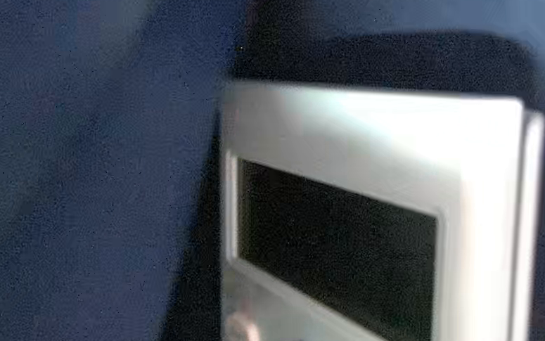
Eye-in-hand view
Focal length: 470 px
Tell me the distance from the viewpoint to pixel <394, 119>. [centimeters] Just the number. 6.8
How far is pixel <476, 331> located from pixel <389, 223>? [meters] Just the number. 0.019
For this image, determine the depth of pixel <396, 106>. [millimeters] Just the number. 67
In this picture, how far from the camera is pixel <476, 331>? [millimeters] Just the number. 62
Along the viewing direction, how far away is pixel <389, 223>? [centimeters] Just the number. 7.3
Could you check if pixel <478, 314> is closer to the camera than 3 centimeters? no
